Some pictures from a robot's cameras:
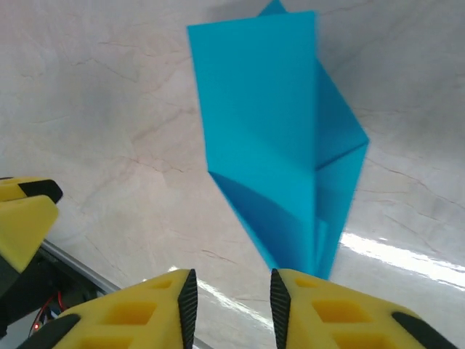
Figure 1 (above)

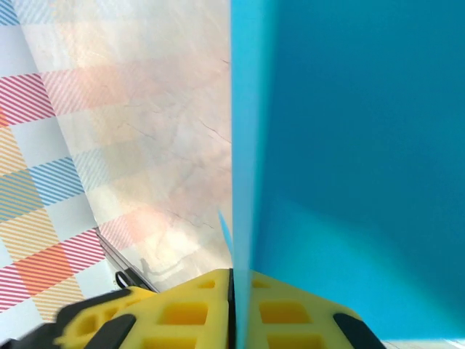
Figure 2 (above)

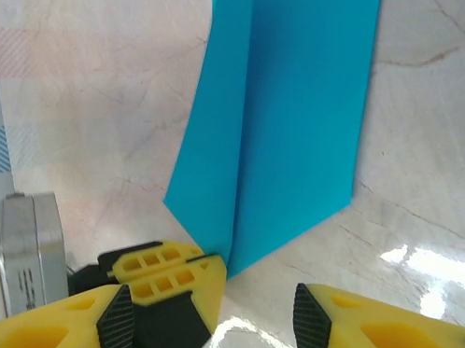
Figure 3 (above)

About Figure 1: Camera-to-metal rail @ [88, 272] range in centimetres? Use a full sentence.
Seen from the camera, the metal rail @ [88, 272] lies at a depth of 35 centimeters.
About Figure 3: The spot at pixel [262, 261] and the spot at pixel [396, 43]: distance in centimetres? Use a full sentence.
A string stretched from the spot at pixel [262, 261] to the spot at pixel [396, 43] would measure 13 centimeters.
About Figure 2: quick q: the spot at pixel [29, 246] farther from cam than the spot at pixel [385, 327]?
yes
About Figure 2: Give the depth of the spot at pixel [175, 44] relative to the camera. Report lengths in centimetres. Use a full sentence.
Looking through the camera, the spot at pixel [175, 44] is about 16 centimeters away.
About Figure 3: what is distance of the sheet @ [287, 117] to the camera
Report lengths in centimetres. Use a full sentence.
The estimated depth of the sheet @ [287, 117] from the camera is 18 centimeters.
